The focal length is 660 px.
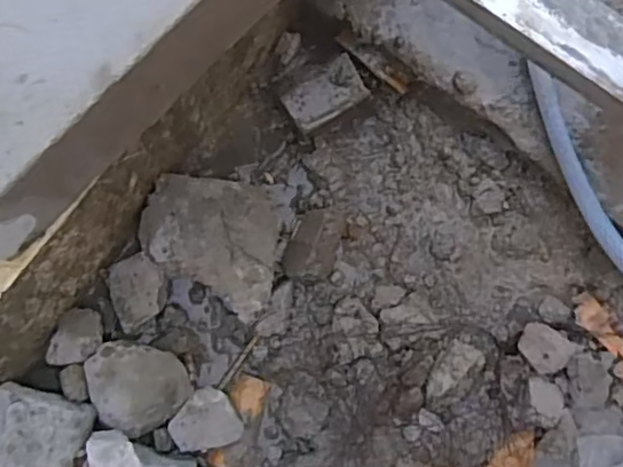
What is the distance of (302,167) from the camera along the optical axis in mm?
736

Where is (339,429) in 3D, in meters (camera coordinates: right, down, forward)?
(0.029, 0.204, 0.691)

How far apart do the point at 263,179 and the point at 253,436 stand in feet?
0.913

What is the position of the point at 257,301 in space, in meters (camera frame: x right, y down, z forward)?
(-0.055, 0.069, 0.671)

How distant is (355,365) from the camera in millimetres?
697

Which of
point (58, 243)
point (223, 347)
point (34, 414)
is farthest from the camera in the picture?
point (223, 347)

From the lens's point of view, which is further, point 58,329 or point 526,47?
point 58,329

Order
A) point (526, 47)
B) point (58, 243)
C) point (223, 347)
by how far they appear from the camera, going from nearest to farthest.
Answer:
point (526, 47), point (58, 243), point (223, 347)

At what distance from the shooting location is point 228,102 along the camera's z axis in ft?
2.361

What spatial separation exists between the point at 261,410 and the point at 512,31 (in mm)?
454

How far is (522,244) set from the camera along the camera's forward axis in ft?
2.286

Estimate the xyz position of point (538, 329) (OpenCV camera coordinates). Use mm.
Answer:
(234, 98, 680)

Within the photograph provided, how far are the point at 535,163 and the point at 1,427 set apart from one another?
23.49 inches

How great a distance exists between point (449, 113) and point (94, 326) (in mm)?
439

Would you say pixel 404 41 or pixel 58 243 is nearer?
pixel 58 243

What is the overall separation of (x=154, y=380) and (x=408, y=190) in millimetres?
330

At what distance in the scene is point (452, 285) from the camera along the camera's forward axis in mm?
707

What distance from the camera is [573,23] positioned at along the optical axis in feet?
1.459

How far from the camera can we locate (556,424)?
66.4 cm

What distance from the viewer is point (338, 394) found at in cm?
69.6

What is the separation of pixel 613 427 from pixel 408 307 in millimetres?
244

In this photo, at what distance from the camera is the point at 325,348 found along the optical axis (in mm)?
701
